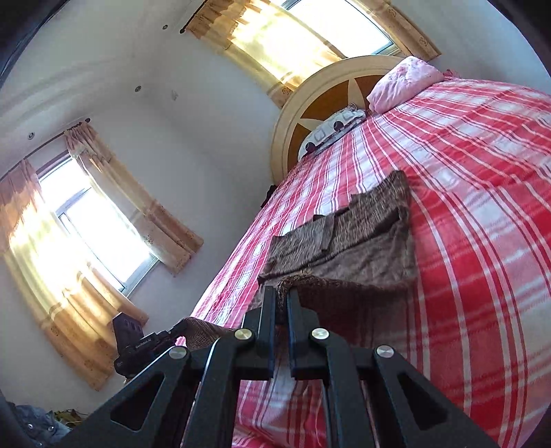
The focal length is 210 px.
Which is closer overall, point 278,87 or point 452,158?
point 452,158

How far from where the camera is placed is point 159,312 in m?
1.418

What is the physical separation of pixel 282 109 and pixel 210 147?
1.020 m

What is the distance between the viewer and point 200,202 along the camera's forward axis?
2071mm

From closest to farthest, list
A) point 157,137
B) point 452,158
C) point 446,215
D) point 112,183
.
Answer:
point 446,215 → point 452,158 → point 112,183 → point 157,137

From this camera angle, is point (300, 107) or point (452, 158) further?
point (300, 107)

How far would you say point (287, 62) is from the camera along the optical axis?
1.409m

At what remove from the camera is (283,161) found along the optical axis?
207.0 centimetres

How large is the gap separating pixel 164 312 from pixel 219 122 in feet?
6.491

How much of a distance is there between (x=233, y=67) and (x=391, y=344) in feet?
7.771

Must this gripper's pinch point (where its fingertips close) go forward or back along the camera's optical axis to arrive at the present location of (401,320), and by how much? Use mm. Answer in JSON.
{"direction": "forward", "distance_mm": 63}

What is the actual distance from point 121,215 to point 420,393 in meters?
1.956

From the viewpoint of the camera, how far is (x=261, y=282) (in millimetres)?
571

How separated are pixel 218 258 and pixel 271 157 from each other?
3.747 ft

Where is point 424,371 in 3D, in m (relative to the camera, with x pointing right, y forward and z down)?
(0.138, 0.134, 0.126)

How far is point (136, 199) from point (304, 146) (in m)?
1.489

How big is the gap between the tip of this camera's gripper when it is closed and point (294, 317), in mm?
43

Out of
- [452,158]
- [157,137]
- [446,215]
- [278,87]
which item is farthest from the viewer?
[157,137]

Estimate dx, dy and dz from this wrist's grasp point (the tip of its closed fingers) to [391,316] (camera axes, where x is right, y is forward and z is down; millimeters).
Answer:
(128, 75, 53)

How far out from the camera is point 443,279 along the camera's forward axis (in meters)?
0.182

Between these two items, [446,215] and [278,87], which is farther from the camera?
[278,87]

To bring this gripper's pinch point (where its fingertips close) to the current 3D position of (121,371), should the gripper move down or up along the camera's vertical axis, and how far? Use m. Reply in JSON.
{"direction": "down", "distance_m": 0.204}

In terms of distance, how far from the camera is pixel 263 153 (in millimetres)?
2136

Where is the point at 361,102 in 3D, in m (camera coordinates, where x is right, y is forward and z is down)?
(0.699, 1.427, -1.137)

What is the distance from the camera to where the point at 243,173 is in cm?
236.0

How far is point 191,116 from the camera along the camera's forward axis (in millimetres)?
2066

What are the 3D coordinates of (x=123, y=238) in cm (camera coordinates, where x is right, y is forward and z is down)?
(-134.5, 148.6, 0.8)
